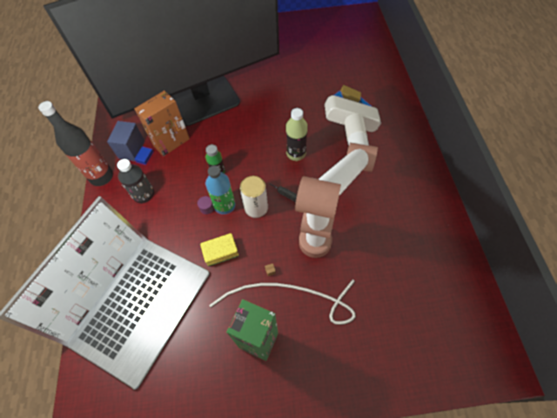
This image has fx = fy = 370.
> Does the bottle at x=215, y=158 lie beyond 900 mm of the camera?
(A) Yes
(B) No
A
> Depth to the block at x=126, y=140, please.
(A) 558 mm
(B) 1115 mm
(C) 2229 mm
B
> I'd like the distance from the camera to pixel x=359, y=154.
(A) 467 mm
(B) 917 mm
B
